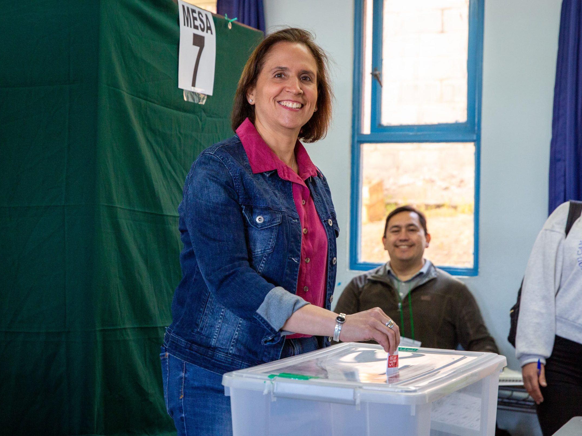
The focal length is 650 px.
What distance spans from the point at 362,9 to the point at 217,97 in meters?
1.28

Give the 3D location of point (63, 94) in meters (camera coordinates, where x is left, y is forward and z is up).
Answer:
(0.80, 2.29, 0.44)

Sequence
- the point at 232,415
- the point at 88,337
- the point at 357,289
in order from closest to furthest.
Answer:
the point at 232,415 < the point at 88,337 < the point at 357,289

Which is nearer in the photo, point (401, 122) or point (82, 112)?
point (82, 112)

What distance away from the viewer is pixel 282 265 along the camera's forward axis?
1232 millimetres

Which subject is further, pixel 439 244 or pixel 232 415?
pixel 439 244

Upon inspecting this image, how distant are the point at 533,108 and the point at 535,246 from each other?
1.23 metres

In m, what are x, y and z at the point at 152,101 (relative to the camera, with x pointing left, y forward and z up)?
(0.54, 2.54, 0.46)

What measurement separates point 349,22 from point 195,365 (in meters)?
2.87

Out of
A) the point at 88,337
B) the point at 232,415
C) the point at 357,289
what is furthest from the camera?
the point at 357,289

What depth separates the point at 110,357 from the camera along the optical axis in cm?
233

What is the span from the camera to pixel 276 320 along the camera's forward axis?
111 cm

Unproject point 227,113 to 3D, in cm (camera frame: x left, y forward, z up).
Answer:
(29, 294, 48)

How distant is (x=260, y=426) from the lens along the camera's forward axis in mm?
1038

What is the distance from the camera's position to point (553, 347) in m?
2.26

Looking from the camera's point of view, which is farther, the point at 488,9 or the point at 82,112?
the point at 488,9

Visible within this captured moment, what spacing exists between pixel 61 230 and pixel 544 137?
7.89 ft

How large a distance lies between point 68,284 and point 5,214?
13.4 inches

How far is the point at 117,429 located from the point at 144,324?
15.3 inches

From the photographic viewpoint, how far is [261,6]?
378cm

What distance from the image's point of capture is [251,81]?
56.9 inches

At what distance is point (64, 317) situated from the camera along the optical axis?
7.43 ft

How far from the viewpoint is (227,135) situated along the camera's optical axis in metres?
2.97
